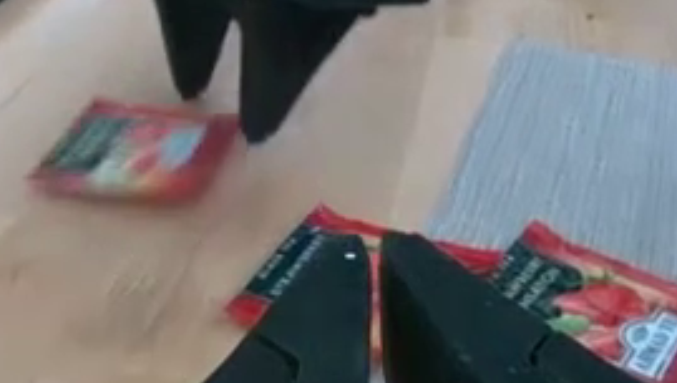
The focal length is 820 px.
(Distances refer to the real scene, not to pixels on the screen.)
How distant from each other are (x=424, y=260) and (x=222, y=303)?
0.646 ft

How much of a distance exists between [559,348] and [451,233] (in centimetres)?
24.1

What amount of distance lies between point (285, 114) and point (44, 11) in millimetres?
198

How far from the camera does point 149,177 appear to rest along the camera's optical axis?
0.337m

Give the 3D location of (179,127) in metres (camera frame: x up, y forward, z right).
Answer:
(0.029, 0.365, -0.072)

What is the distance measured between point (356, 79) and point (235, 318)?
0.161 meters

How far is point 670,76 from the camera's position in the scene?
404 mm

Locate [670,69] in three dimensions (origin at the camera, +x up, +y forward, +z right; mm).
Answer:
(61, 410, 164)

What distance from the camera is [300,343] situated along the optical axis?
74mm

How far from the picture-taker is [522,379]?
6.8cm

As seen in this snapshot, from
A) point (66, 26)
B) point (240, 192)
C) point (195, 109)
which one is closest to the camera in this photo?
point (240, 192)

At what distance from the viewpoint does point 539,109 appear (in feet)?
1.248

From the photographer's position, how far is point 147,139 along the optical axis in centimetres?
35.8

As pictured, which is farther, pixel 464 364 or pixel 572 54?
pixel 572 54

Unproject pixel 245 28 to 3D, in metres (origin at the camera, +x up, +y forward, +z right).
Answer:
(0.065, 0.320, -0.038)

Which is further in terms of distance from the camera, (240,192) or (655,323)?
(240,192)

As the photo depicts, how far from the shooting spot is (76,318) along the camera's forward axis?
0.276 metres

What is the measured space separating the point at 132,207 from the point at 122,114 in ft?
0.221

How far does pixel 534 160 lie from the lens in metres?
0.350

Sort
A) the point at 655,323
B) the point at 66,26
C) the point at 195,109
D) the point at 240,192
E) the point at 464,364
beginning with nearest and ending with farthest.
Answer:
the point at 464,364
the point at 655,323
the point at 240,192
the point at 195,109
the point at 66,26

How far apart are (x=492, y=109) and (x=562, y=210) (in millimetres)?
72

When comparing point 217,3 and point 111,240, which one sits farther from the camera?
point 217,3

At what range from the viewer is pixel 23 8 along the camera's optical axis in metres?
0.458
